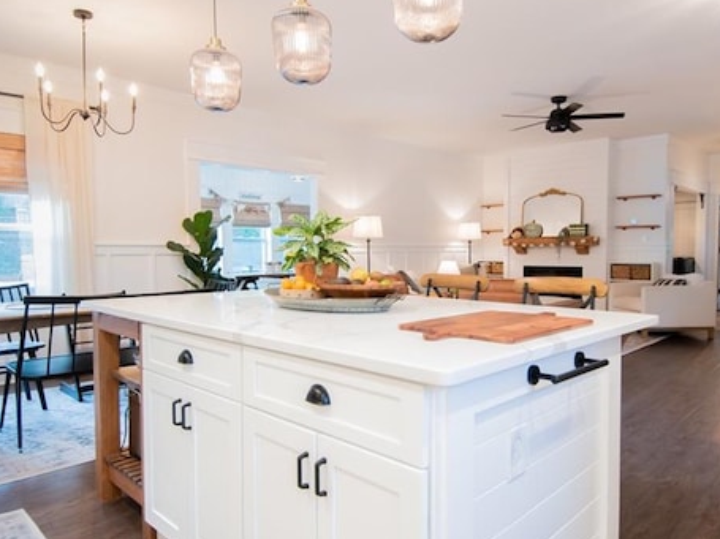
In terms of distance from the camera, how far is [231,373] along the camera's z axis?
5.06ft

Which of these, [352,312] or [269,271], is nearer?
[352,312]

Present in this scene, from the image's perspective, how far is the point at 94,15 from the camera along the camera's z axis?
3.67 m

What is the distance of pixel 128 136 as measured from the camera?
5112 mm

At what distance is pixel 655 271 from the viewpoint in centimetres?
730

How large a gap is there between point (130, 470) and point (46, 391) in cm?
272

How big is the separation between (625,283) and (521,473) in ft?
21.3

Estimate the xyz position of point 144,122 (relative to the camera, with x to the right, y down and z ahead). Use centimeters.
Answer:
(-205, -140, 522)

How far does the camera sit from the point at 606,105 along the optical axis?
18.8 feet

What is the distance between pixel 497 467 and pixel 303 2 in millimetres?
1943

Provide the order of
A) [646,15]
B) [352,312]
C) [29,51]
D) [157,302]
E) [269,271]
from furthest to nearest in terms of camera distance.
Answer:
[269,271] → [29,51] → [646,15] → [157,302] → [352,312]

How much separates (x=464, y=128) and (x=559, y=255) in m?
2.80

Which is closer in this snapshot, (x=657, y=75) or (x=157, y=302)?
(x=157, y=302)

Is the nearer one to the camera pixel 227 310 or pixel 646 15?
pixel 227 310

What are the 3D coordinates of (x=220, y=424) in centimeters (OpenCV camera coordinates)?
(-41, 46, 159)

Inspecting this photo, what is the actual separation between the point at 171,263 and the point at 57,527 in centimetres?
344

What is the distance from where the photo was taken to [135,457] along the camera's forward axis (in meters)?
2.38

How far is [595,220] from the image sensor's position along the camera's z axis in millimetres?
7740

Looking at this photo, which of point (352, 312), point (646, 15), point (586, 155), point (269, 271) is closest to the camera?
point (352, 312)

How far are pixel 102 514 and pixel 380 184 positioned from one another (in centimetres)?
583

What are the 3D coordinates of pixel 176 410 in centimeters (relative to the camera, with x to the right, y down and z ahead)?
(-61, 47, 179)

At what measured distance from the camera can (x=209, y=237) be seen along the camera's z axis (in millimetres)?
5298

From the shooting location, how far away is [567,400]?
1.37 m
